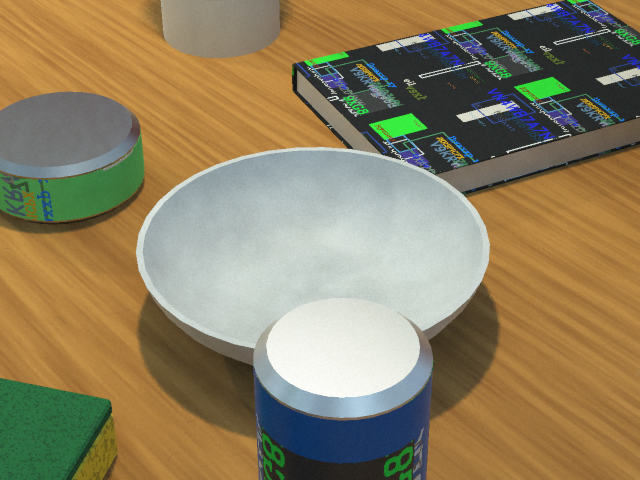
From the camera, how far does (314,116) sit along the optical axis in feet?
2.47

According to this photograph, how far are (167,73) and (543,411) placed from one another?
1.173 ft

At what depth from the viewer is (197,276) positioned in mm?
609

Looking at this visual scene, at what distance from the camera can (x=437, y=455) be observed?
1.732 ft

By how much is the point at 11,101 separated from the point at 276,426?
1.485 ft

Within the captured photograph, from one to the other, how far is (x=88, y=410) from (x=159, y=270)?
99 mm

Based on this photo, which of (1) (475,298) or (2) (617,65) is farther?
(2) (617,65)

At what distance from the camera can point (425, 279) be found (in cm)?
60.9

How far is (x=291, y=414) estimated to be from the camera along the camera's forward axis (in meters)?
0.36

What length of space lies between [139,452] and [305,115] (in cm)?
28.2

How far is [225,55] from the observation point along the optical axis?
2.662 feet

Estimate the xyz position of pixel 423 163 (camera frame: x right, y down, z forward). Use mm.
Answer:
(54, -40, 674)

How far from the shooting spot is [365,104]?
2.379ft

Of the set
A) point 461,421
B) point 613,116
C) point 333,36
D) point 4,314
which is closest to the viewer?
point 461,421

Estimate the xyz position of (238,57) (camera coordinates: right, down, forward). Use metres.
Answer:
(-0.051, -0.115, 0.813)

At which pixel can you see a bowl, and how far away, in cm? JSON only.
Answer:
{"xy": [308, 243], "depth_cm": 64.1}

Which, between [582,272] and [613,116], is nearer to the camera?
[582,272]

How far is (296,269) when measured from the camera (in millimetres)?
625
